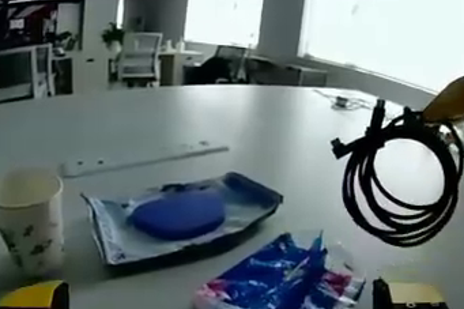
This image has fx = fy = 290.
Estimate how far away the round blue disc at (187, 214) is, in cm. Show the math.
Actual size ≈ 10.4 cm
Edge pixels: (132, 224), (223, 208)
Size in the image = √((223 − 132)² + (224 − 208)²) = 92 px
Depth = focal length × actual size ÷ size in the image = 290 × 10.4 ÷ 92 = 32.8 cm
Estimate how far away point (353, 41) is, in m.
2.15
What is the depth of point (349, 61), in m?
2.23
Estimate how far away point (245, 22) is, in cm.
318.6
